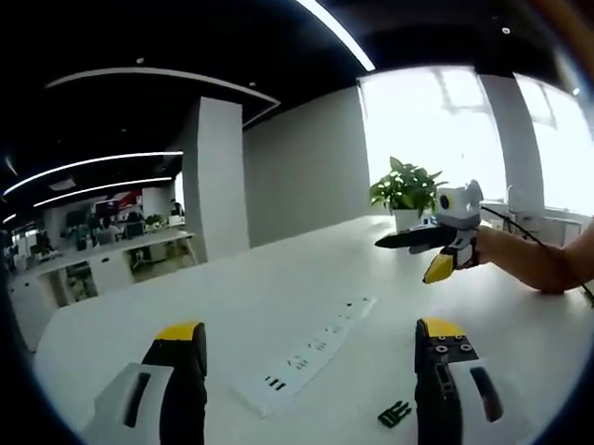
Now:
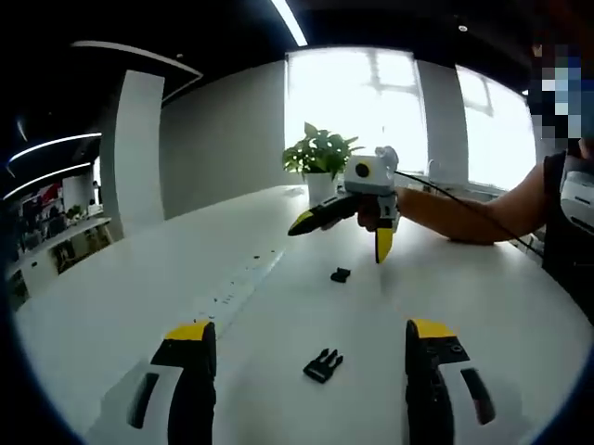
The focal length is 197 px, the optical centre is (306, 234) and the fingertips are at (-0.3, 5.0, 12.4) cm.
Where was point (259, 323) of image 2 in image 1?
[347, 372]
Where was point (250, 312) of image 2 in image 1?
[340, 361]
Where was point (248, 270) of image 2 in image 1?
[341, 318]
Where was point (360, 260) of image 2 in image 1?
[444, 311]
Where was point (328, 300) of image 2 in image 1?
[409, 355]
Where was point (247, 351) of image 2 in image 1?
[333, 396]
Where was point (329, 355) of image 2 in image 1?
[400, 406]
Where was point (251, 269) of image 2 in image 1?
[345, 317]
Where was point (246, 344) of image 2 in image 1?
[333, 389]
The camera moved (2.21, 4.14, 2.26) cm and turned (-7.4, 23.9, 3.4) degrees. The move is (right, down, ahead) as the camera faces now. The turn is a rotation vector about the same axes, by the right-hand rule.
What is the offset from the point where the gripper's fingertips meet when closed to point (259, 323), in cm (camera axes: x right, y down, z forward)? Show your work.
Same point in image 1: (347, 372)
Lens distortion: too large to triangulate
Depth by eye ≈ 18.4 cm
Right of the camera ≈ -4.8 cm
Down from the camera ≈ 9.1 cm
Offset = (right, down, depth) - fingertips = (-4.8, 9.1, 18.4) - (-0.3, 5.0, 12.4) = (-4.5, 4.1, 6.0) cm
Between the fingers? no
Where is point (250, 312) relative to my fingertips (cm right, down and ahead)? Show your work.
Same point in image 1: (340, 361)
Lens distortion: too large to triangulate
Depth by eye ≈ 19.9 cm
Right of the camera ≈ -6.2 cm
Down from the camera ≈ 8.7 cm
Offset = (right, down, depth) - fingertips = (-6.2, 8.7, 19.9) - (-0.3, 5.0, 12.4) = (-5.9, 3.7, 7.5) cm
Between the fingers? no
